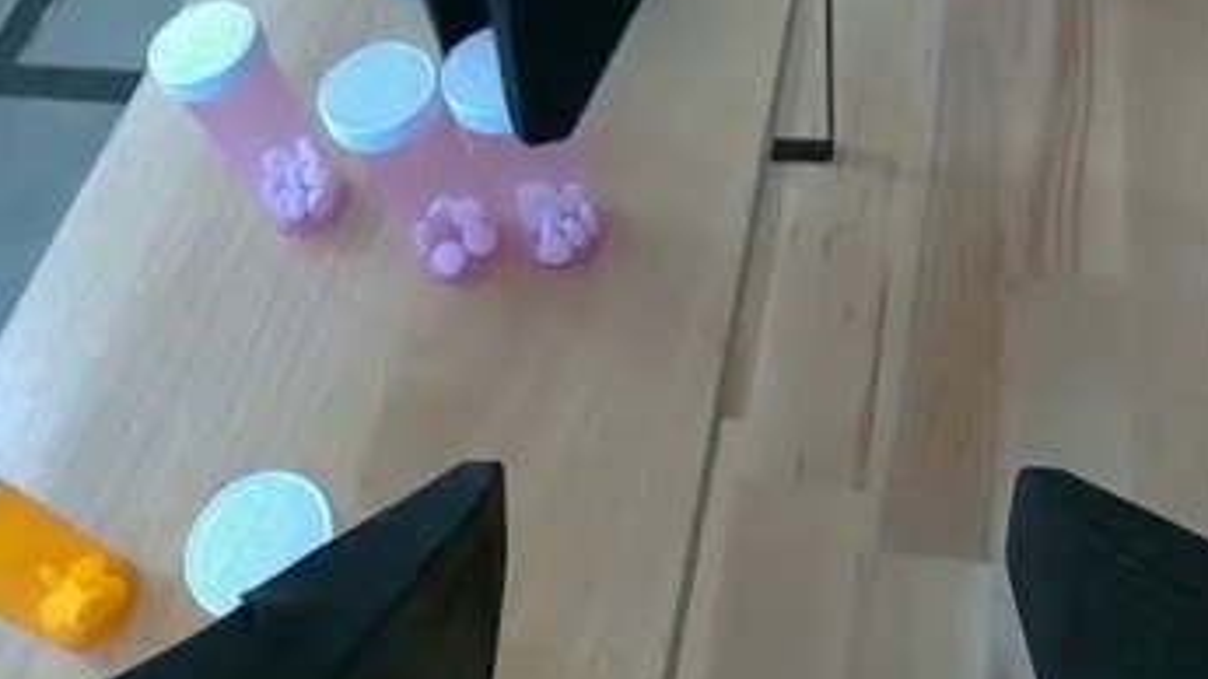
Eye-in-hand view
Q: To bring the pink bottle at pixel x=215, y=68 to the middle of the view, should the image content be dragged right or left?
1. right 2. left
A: 1
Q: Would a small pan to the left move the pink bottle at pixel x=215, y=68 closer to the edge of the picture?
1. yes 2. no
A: 2
